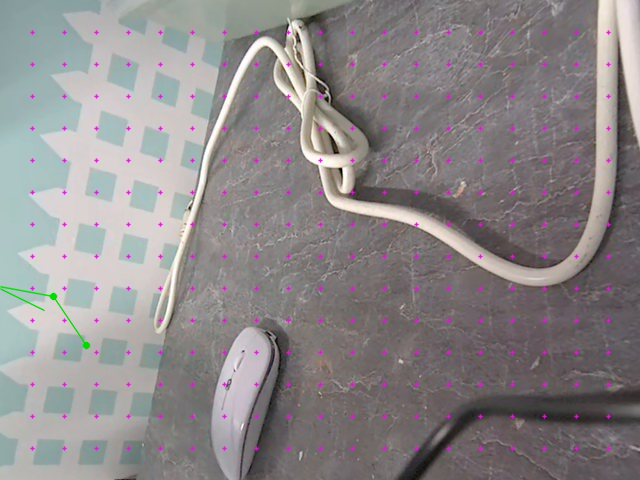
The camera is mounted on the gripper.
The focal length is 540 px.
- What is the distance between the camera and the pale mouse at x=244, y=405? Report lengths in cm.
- 38.1 centimeters
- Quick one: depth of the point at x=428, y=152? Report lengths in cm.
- 30.8 centimeters
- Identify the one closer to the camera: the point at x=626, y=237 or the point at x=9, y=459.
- the point at x=626, y=237
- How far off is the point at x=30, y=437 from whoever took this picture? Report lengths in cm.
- 59.5 centimeters
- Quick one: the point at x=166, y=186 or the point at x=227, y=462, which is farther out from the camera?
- the point at x=166, y=186
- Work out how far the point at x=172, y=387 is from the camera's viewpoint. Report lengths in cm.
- 55.4 centimeters
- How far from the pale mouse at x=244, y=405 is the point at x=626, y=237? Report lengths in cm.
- 26.9 centimeters
